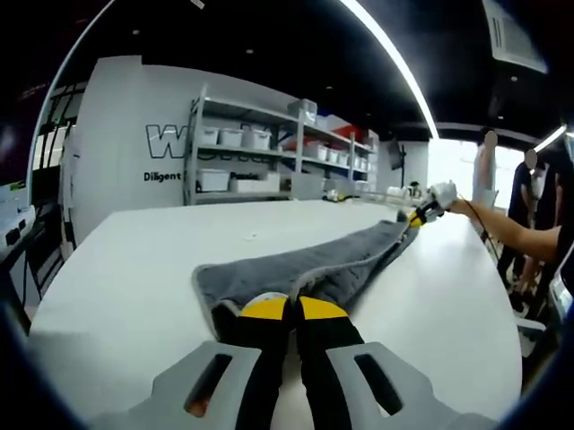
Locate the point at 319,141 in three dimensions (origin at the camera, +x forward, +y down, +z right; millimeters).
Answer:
(3957, -1595, 620)

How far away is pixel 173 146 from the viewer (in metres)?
2.066

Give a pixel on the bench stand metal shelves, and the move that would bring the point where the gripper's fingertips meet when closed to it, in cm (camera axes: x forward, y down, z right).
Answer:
(260, 152), offset (218.1, -83.2, -38.9)

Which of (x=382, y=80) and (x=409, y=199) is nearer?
(x=409, y=199)

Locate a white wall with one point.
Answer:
[117, 170]

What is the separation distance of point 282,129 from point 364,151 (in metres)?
2.563

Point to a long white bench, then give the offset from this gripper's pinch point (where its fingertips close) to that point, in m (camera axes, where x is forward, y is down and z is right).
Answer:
(134, 269), offset (0.108, 0.043, -0.264)

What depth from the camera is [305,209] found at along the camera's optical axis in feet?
3.309

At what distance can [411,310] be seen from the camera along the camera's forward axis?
19.1 centimetres

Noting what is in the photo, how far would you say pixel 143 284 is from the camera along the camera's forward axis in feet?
0.664

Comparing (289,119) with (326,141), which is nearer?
(289,119)

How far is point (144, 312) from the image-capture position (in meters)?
0.150

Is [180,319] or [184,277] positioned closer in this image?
[180,319]

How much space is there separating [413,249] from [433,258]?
7.1 cm

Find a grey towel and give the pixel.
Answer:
[305, 269]

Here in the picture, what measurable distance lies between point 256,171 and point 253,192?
67.0 cm

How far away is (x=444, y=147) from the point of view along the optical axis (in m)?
4.359

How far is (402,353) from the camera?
0.408 ft

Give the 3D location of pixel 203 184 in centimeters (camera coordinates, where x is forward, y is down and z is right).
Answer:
(210.6, -35.5, -106.4)

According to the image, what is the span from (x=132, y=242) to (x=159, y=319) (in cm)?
31.1

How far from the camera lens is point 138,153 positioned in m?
1.743
